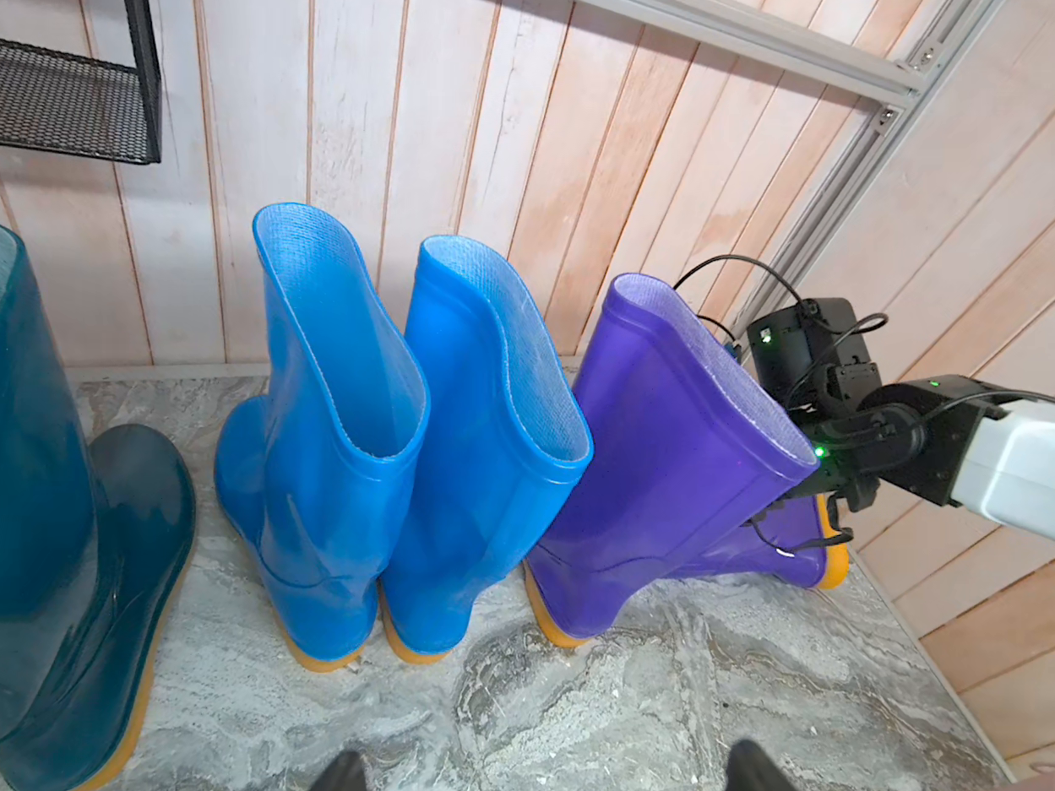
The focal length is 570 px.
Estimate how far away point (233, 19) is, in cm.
40.3
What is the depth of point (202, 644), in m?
0.404
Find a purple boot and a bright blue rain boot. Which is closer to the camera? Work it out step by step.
Purple boot: at (699, 449), depth ~ 33.4 cm
Bright blue rain boot: at (300, 516), depth ~ 29.4 cm
Comparison: 29.4 < 33.4
Closer: bright blue rain boot
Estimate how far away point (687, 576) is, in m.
0.571
